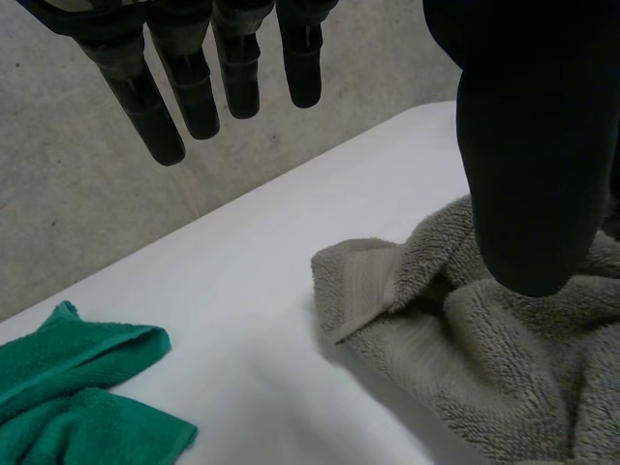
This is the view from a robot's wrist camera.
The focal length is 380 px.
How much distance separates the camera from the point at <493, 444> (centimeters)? about 17.3 cm
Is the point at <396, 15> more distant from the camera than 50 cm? yes
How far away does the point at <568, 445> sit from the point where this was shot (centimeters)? about 16.8 cm
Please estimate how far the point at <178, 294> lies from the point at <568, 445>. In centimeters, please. about 39.5 cm
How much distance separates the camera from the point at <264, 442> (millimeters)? about 233 mm
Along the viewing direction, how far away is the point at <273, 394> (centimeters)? about 26.6 cm
